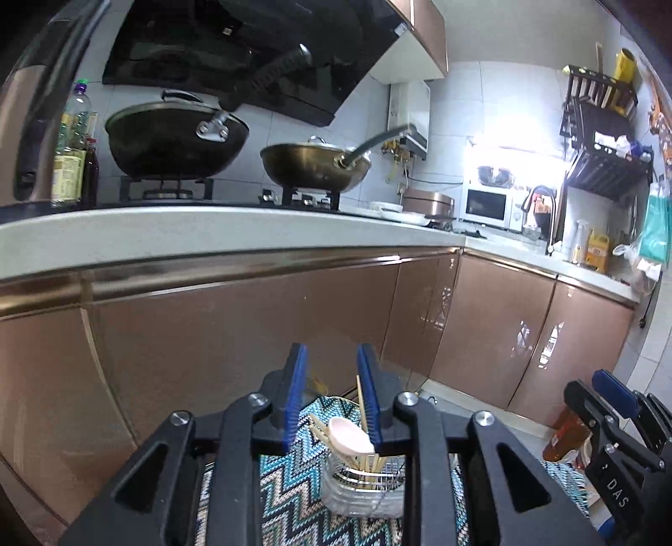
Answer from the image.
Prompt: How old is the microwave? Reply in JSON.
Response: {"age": null, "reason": "can't be told from the photo"}

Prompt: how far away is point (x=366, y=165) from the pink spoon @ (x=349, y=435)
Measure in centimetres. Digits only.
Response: 66

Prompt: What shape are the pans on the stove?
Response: They are round with deep, curved sides.

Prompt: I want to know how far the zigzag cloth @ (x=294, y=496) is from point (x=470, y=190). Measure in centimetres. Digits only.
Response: 169

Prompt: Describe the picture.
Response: A robot gripper with blue-lined fingers is in front of a container of utensils on a patterned cloth, with a kitchen counter, glossy brown cabinets and pans on a stove behind it.

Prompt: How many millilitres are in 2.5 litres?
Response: 2,500 millilitres

